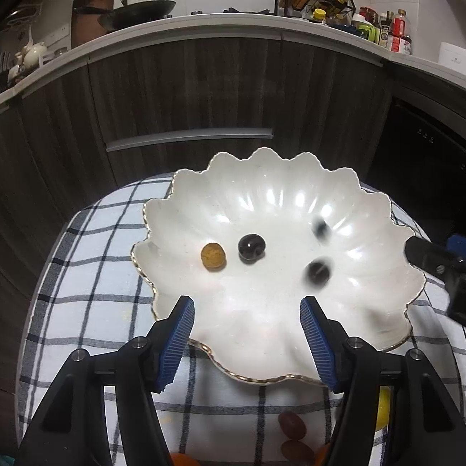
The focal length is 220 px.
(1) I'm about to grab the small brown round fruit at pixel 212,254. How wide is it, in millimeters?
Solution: 24 mm
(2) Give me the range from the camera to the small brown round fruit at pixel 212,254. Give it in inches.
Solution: 8.4 in
